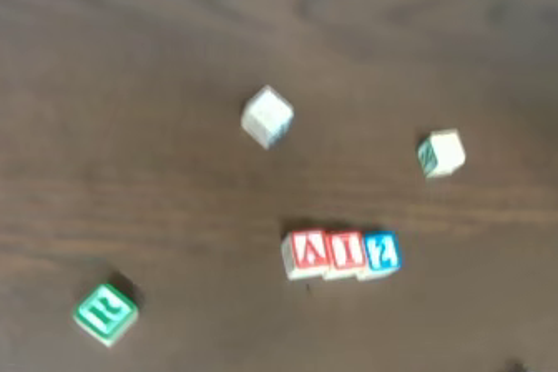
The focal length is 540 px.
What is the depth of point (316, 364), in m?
0.428
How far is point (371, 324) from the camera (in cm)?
45.5
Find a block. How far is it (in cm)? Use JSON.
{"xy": [107, 313], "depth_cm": 35.8}
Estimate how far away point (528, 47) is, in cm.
63.3
